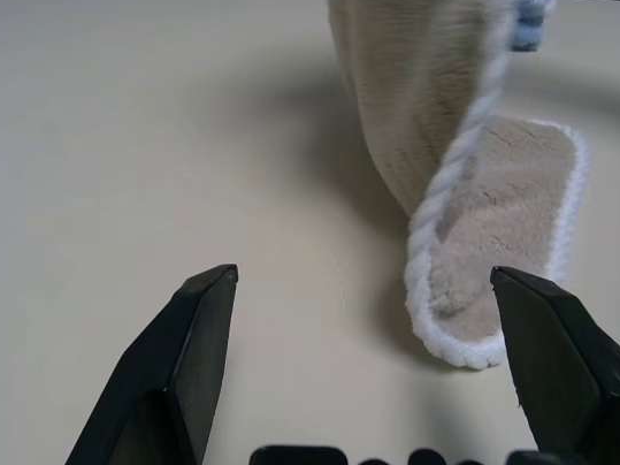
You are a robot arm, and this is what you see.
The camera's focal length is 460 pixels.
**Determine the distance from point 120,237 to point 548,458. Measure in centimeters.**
Around 22.4 centimeters

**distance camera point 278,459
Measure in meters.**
Around 0.063 meters

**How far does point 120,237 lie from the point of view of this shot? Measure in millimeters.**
Around 240 millimeters

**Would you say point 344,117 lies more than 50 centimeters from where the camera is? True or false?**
False

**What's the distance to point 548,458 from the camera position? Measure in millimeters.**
Around 61 millimeters

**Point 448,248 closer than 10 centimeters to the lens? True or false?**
False

